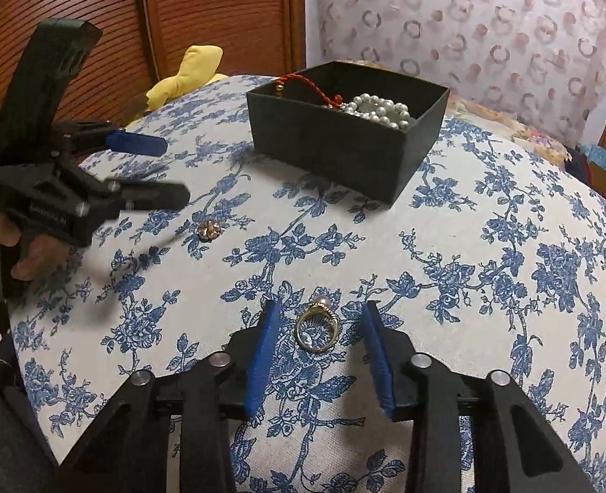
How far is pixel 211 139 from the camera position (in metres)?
0.253

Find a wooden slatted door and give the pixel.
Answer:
[102,12]

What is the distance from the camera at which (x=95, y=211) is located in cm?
9.4

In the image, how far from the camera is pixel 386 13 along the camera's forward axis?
1.351m

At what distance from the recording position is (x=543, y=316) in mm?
112

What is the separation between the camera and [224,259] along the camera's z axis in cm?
15.7

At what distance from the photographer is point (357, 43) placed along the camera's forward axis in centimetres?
165.9

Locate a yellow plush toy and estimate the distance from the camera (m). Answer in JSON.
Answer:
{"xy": [186, 75], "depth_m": 0.527}

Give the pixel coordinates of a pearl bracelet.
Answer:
[379, 110]

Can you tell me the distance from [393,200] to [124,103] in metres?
0.917

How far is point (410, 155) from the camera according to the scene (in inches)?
6.17

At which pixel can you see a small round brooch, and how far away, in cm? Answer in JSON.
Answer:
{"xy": [210, 230], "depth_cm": 17.0}

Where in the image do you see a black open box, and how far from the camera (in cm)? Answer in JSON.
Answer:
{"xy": [335, 143], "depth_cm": 16.6}

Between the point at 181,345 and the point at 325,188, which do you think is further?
the point at 325,188

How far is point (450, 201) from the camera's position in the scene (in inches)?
6.93

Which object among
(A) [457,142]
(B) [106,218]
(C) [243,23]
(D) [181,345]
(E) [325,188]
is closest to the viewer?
(B) [106,218]

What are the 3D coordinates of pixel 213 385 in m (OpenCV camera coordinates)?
(-0.026, 0.039, 0.067)

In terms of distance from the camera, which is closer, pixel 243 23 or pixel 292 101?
pixel 292 101

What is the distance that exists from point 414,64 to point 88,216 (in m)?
2.173

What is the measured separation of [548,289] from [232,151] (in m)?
0.278

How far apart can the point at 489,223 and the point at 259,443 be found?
7.65 inches

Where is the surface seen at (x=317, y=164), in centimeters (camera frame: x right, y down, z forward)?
(1.0, -6.0, 19.1)
